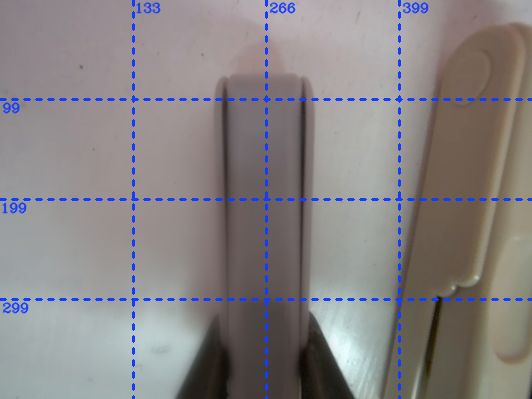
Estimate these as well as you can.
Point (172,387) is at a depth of eleven centimetres.
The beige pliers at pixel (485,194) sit eight centimetres from the camera.
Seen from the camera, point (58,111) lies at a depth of nine centimetres.
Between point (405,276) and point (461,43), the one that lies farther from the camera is point (405,276).
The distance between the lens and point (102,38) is nine centimetres.
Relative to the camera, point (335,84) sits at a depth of ten centimetres.
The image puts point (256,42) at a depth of nine centimetres.
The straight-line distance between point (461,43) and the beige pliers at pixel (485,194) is five centimetres.
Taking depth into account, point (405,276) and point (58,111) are fifteen centimetres apart.
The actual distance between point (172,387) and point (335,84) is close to thirteen centimetres.
